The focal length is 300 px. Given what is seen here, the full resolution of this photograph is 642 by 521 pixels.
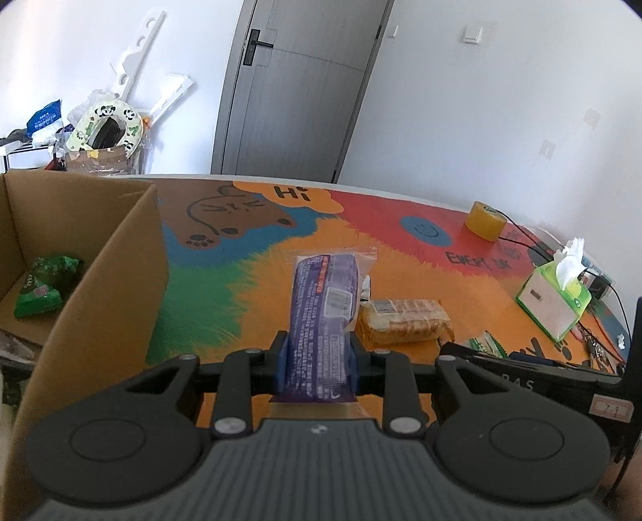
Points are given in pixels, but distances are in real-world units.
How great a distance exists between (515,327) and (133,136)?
1632 mm

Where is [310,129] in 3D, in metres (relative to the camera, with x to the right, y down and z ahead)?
(-0.054, -0.893, 1.788)

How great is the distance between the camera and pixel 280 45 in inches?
54.00

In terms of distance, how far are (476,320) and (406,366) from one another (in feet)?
0.87

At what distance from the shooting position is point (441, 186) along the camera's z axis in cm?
114.9

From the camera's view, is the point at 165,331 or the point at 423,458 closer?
the point at 423,458

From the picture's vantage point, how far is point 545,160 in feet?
2.28

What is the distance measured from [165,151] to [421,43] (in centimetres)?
158.4

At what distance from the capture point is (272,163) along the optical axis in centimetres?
186.6

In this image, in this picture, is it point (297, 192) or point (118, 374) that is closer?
point (118, 374)

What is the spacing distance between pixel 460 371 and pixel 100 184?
0.715 ft

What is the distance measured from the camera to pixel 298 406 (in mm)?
110

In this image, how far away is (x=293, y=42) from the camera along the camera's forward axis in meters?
1.38

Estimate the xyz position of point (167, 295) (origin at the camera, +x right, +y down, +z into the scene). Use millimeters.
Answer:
(-126, 23, 227)

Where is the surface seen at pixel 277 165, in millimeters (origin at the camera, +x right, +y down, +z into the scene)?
(-273, -680, 1889)

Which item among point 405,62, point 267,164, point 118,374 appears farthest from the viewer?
point 267,164

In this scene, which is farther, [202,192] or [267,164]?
[267,164]

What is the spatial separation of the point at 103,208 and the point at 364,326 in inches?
8.42

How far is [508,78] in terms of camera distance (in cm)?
75.6

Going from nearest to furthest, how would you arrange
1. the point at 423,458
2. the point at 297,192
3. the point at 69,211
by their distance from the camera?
the point at 423,458 → the point at 69,211 → the point at 297,192

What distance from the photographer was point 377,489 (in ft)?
0.14

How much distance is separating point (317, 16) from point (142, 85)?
1.09 metres

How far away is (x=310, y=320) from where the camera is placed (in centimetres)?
14.1
